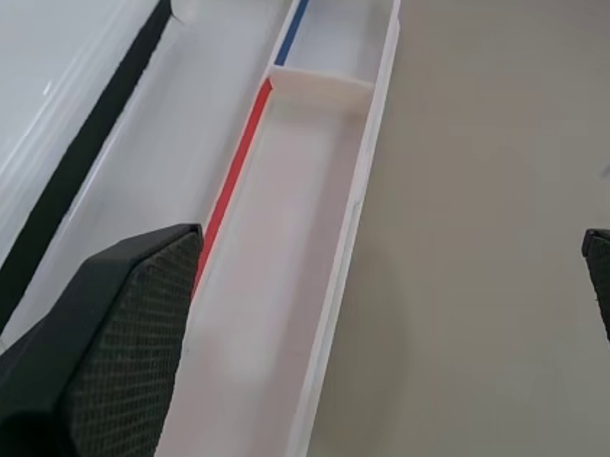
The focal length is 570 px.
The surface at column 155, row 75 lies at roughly 20.7 centimeters from the camera.
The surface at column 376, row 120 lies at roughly 19.0 centimeters from the camera.
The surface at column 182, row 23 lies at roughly 21.9 centimeters from the camera.
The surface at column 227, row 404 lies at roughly 14.7 centimeters from the camera.
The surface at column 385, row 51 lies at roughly 20.0 centimeters from the camera.
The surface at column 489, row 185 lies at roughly 18.2 centimeters from the camera.
